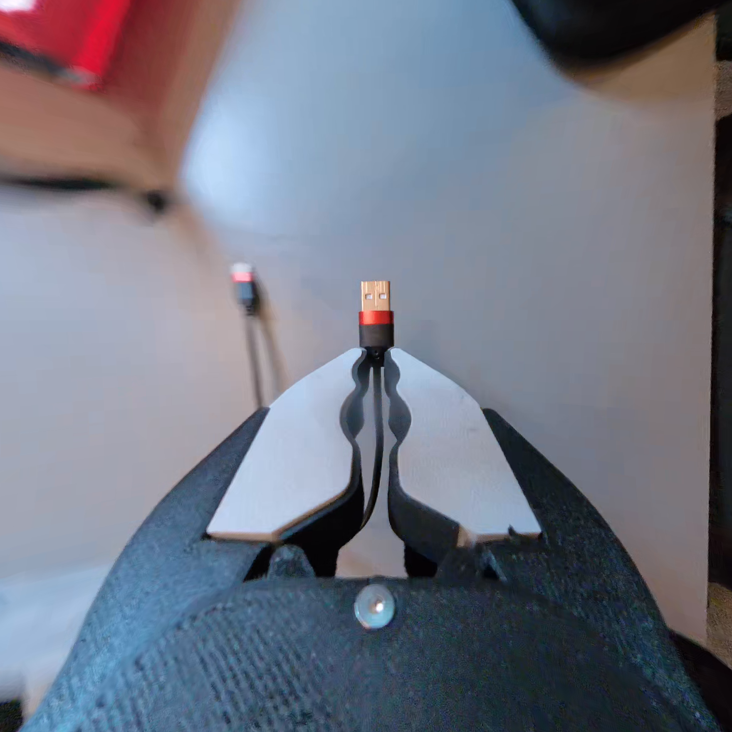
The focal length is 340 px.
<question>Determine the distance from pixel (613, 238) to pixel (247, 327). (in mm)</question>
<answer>Approx. 215 mm</answer>
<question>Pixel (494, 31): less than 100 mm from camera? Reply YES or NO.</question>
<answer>NO</answer>
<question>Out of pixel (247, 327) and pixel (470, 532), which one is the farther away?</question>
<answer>Pixel (247, 327)</answer>
